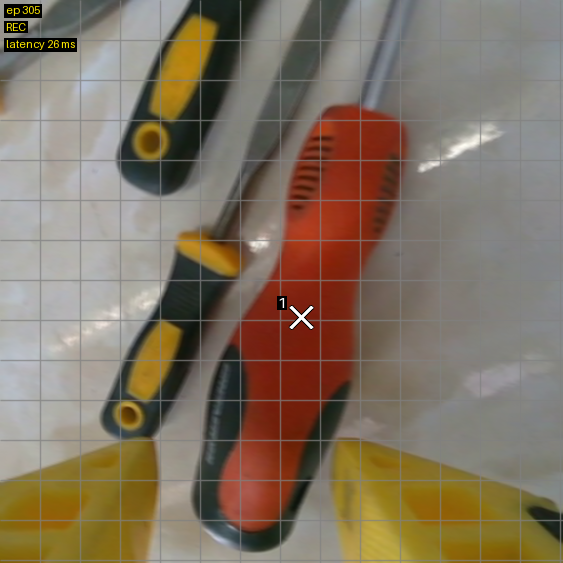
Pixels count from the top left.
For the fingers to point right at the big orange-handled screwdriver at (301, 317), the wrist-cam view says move up.
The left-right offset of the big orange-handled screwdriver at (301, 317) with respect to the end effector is 1.2 cm to the right.
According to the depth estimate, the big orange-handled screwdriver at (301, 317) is 9.5 cm from the camera.
